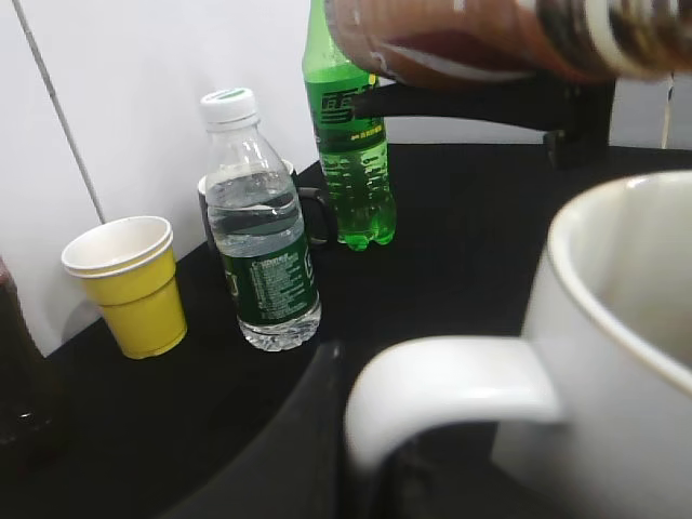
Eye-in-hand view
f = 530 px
1. At what distance from the camera does the yellow paper cup near (124, 282) appear? Roughly is fine. Not visible? Then just say "absent".
0.35 meters
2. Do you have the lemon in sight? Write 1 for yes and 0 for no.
0
3. I need to know if point (244, 428) is closer than 0.48 meters to the camera. Write 1 for yes and 0 for no.
1
4. How do point (293, 371) and point (343, 194) compare, which is closer to the camera?
point (293, 371)
5. Locate a green bottle and estimate the distance from the camera (m). Not visible? Then just say "absent".
(353, 141), 0.44 meters
